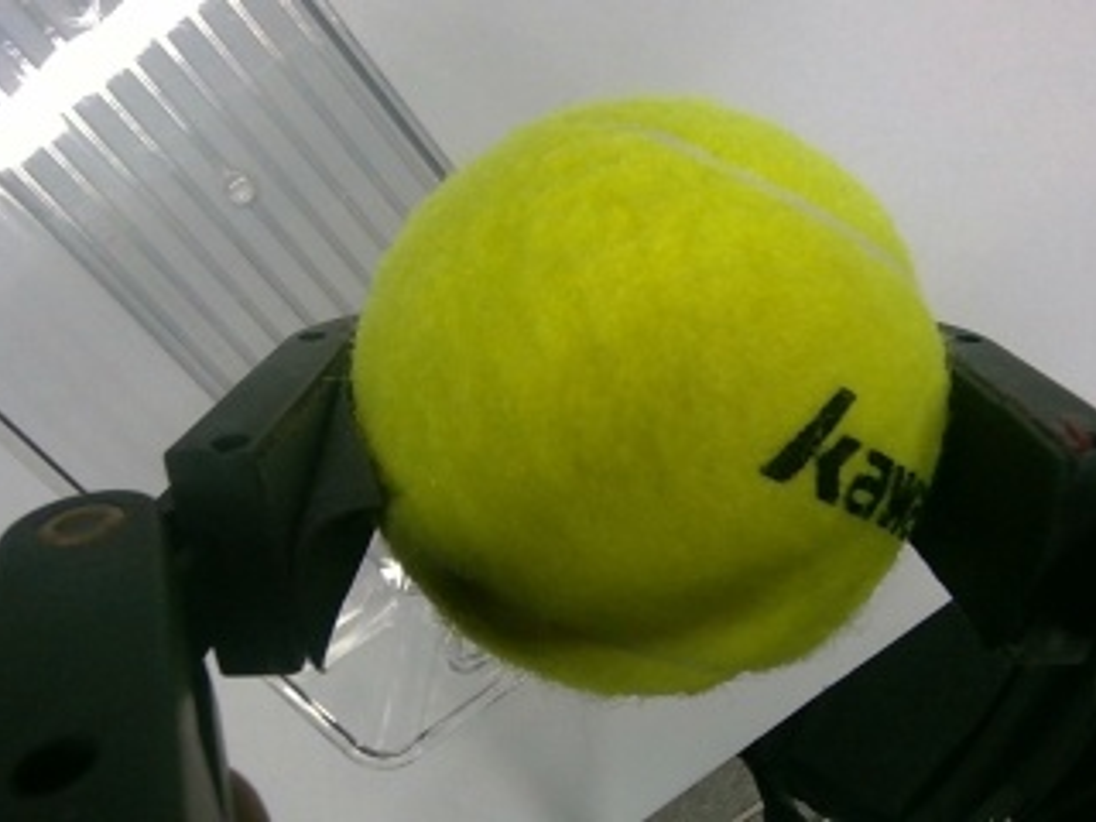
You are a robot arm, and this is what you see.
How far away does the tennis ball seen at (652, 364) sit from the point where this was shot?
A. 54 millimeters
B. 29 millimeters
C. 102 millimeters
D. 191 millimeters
A. 54 millimeters
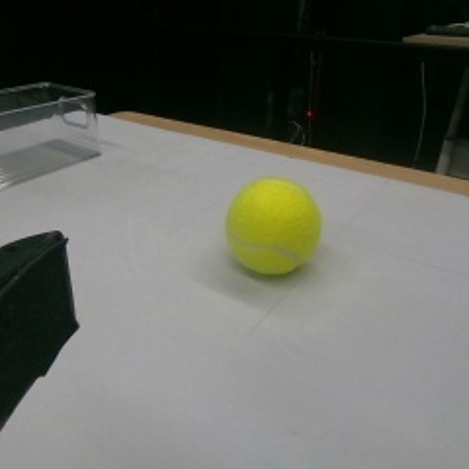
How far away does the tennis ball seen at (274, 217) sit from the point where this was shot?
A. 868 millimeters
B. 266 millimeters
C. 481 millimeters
B. 266 millimeters
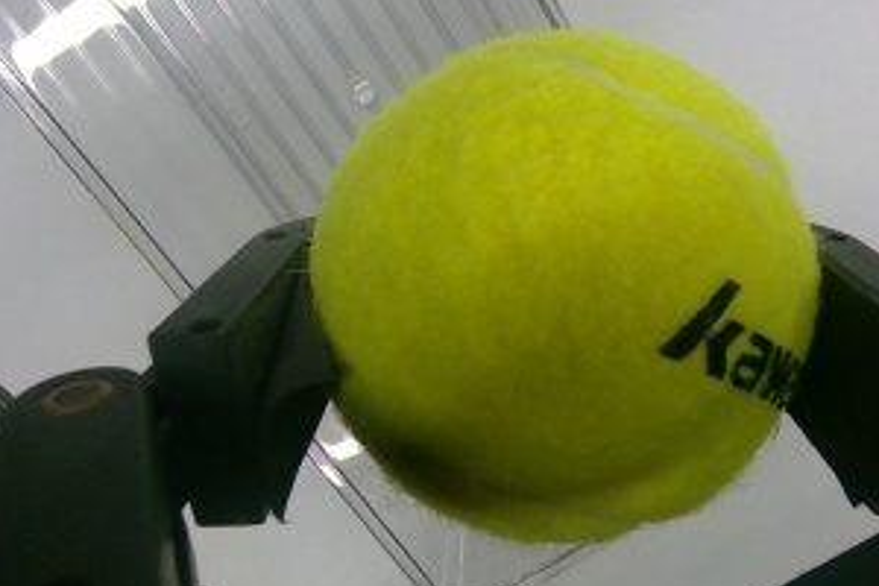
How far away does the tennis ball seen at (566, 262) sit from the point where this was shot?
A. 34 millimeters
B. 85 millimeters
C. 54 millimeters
C. 54 millimeters
